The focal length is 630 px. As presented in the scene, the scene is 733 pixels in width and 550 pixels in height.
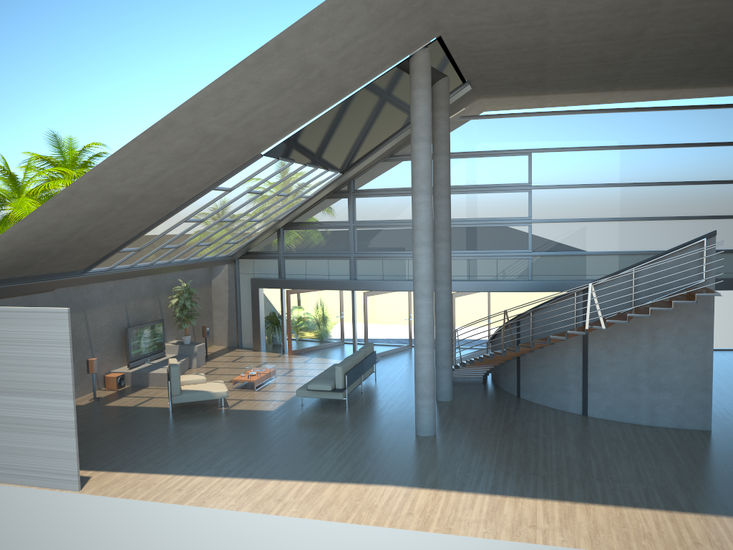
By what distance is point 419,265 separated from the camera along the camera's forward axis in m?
11.4

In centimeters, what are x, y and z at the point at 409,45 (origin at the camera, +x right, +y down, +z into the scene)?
(71, -385, 1065)

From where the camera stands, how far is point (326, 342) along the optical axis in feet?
65.7

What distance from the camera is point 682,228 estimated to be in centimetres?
1657

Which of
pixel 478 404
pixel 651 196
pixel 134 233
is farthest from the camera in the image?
pixel 651 196

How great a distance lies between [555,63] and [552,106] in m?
5.21

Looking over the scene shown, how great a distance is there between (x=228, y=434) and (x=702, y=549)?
7.94 meters

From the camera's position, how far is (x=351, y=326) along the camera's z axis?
23913 mm

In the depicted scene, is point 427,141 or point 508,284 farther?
point 508,284

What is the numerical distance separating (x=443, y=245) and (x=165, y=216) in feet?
18.8

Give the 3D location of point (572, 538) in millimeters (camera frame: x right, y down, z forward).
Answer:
(2518, 3228, 7768)

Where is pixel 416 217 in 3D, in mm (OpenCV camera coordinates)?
(900, -1027, 11316)

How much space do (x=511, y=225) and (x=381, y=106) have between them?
5.87 meters

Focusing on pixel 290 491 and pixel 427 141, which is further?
pixel 427 141

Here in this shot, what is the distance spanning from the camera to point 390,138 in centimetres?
1586

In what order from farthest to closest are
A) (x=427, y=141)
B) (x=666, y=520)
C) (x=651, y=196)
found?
1. (x=651, y=196)
2. (x=427, y=141)
3. (x=666, y=520)

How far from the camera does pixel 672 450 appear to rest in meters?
10.6

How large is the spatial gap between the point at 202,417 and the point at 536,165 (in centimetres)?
1051

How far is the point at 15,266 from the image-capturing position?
11.0m

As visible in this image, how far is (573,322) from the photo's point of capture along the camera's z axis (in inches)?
497

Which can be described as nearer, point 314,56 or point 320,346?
point 314,56

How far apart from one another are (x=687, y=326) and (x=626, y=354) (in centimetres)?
117

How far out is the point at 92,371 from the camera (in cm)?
1444
